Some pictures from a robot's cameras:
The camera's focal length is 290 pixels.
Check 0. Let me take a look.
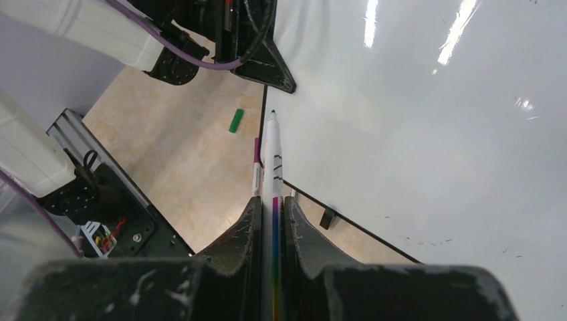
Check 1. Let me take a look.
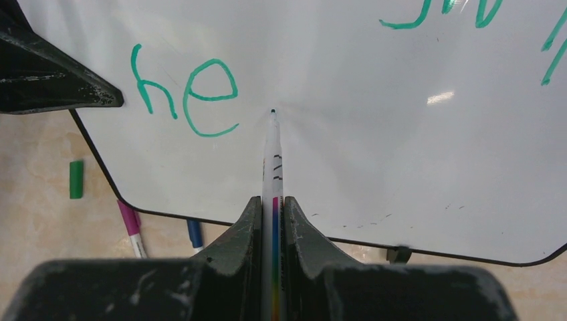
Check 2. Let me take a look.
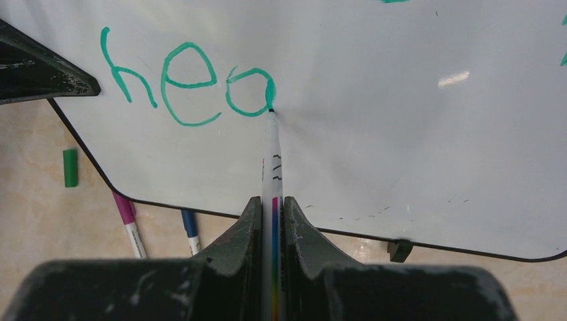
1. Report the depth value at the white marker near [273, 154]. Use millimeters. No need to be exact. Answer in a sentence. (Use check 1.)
The white marker near [273, 154] appears at a camera distance of 157 millimetres.
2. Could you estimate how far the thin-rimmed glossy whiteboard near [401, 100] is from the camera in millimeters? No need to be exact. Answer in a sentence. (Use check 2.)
The thin-rimmed glossy whiteboard near [401, 100] sits 163 millimetres from the camera.
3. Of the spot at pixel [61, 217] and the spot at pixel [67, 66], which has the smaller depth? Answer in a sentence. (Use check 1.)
For the spot at pixel [61, 217] versus the spot at pixel [67, 66], closer to the camera is the spot at pixel [67, 66].
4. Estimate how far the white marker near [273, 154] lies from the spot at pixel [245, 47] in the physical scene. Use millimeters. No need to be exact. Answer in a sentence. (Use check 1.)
The actual distance between the spot at pixel [245, 47] and the white marker near [273, 154] is close to 66 millimetres.
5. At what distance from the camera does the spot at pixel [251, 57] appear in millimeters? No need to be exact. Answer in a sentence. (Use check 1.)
Along the camera's viewing axis, the spot at pixel [251, 57] is 171 millimetres out.
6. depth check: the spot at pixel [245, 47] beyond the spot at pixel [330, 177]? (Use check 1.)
No
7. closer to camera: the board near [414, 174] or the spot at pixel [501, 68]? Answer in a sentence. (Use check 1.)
When the board near [414, 174] and the spot at pixel [501, 68] are compared by distance to the camera, the closer is the spot at pixel [501, 68].
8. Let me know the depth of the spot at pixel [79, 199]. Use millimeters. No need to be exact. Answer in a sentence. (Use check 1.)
Seen from the camera, the spot at pixel [79, 199] lies at a depth of 324 millimetres.
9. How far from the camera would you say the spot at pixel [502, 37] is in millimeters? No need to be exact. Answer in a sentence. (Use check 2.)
Judging by eye, the spot at pixel [502, 37] is 131 millimetres from the camera.
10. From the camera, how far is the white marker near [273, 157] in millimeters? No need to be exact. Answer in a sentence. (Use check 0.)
The camera is separated from the white marker near [273, 157] by 153 millimetres.
